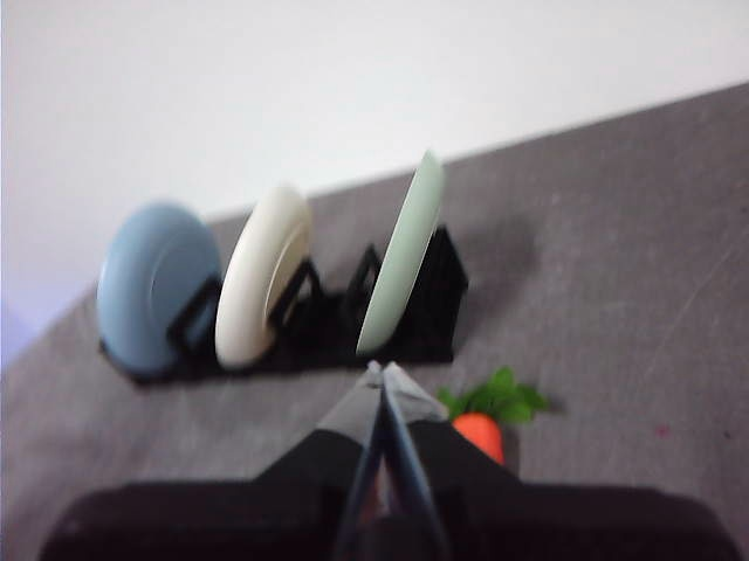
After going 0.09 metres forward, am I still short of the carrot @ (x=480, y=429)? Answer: yes
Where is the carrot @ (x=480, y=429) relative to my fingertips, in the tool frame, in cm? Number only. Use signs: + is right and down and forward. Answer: 6.7, 15.8, 18.8
